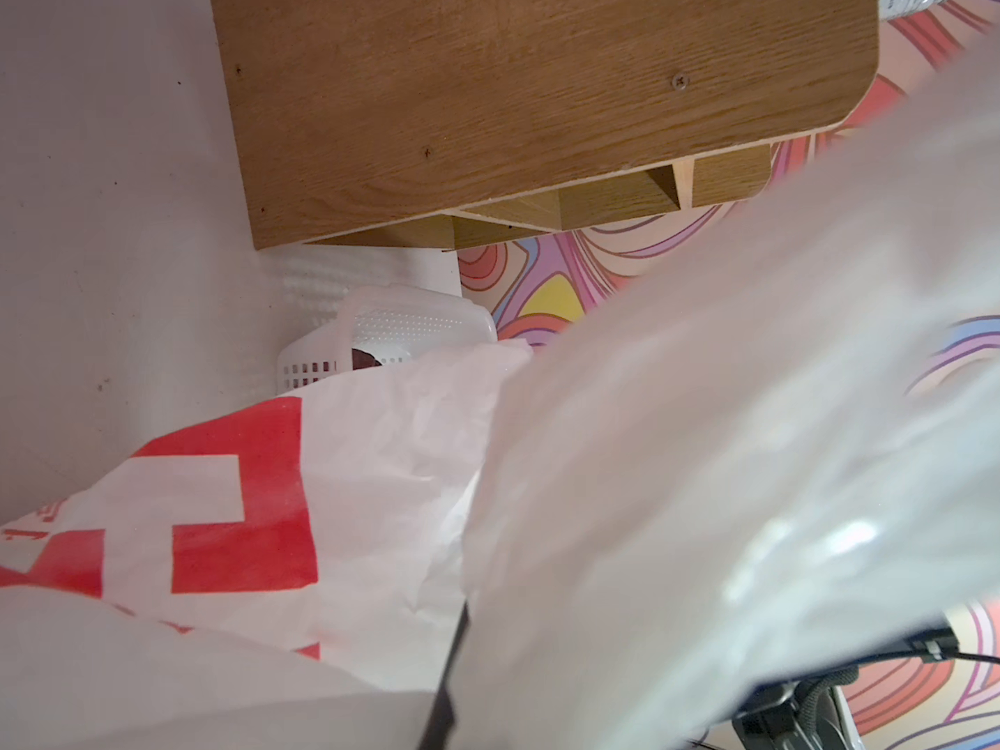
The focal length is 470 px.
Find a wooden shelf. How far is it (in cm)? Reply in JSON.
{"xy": [540, 70], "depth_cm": 27.0}
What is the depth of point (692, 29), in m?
0.238
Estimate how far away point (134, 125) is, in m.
0.300
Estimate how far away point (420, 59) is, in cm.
29.7
